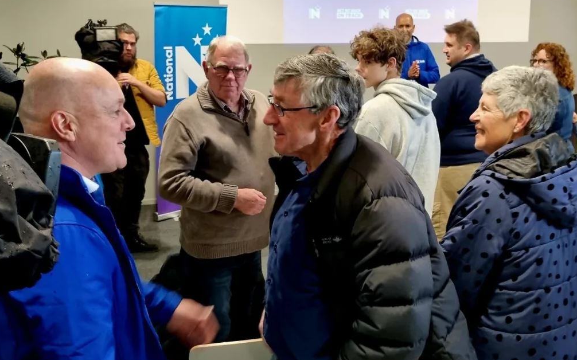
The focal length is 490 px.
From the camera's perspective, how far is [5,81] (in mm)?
514

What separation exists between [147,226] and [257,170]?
2842 mm

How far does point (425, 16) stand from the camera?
5064 mm

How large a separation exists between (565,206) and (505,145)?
0.27 meters

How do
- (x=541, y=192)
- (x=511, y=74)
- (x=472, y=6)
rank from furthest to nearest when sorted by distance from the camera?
(x=472, y=6) → (x=511, y=74) → (x=541, y=192)

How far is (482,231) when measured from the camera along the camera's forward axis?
4.21 ft

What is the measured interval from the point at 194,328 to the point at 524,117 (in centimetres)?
112

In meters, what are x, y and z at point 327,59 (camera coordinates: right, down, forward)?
(0.09, -0.29, 1.18)

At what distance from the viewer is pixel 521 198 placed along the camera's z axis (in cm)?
129

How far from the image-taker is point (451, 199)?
296 centimetres

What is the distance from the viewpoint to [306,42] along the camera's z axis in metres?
4.89

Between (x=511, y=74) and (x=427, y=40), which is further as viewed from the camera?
(x=427, y=40)

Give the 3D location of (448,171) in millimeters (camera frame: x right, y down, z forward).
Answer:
(935, -52, 2852)

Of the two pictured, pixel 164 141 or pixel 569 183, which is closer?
pixel 569 183

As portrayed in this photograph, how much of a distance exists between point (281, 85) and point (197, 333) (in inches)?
26.7

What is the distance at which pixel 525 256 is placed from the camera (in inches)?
50.5

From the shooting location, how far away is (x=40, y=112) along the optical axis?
94 cm

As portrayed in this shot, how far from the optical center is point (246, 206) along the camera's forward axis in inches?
72.9

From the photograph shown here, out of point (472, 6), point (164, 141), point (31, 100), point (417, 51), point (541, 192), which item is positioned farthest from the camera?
point (472, 6)

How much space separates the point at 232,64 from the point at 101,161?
1.00 m

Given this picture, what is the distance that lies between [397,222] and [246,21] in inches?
154

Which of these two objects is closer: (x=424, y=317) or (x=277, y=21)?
(x=424, y=317)

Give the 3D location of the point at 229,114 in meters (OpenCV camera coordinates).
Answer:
(-0.23, -0.26, 1.91)
